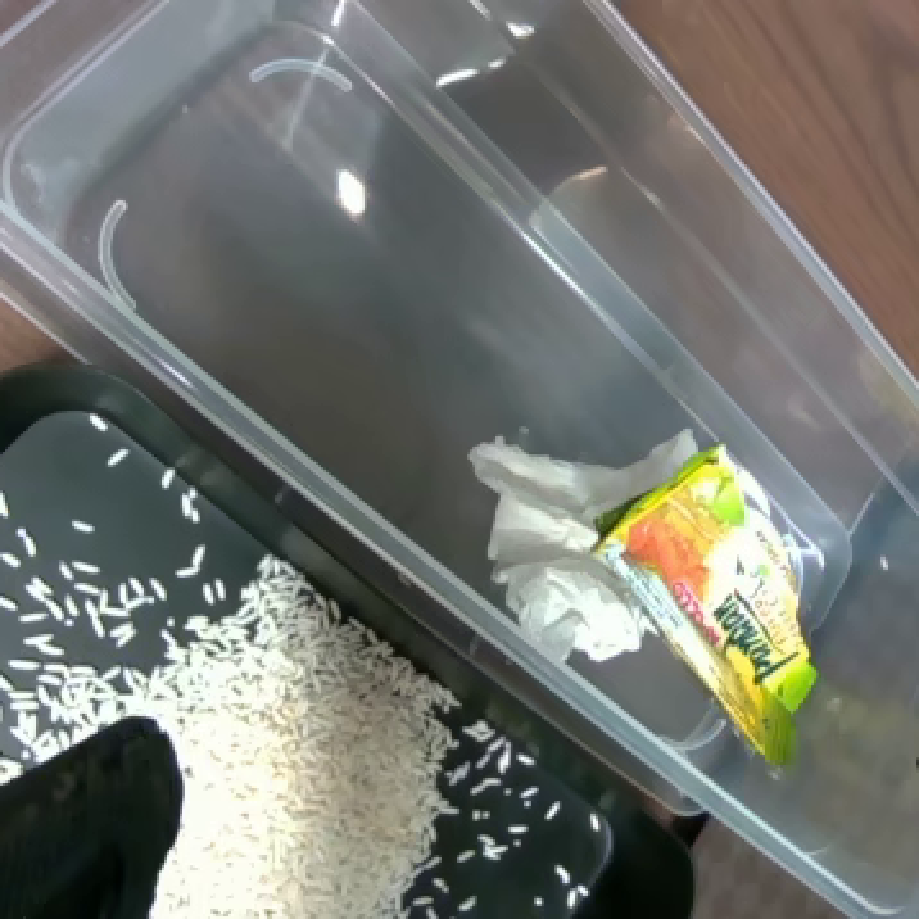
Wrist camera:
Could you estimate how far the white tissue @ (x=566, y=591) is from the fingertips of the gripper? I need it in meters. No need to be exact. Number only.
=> 0.17
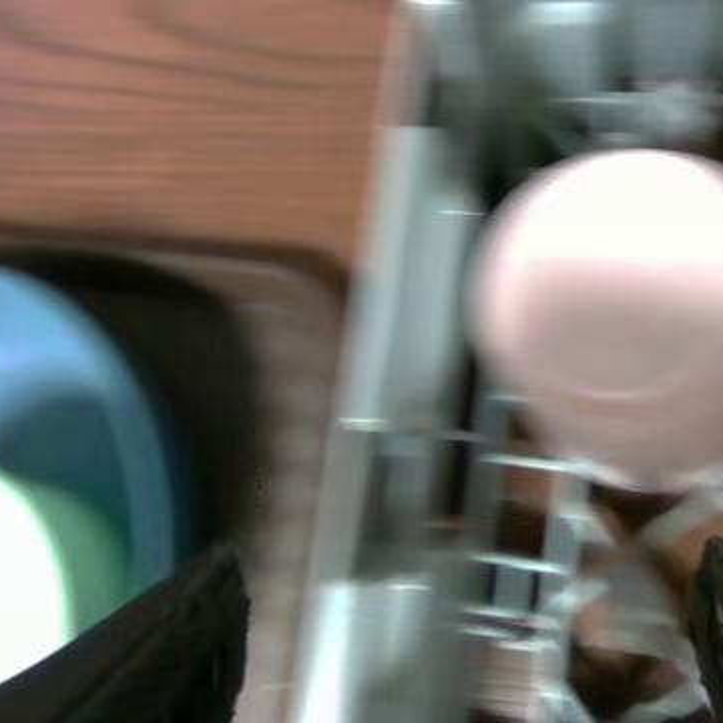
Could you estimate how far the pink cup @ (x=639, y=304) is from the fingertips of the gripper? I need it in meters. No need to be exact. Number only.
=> 0.06
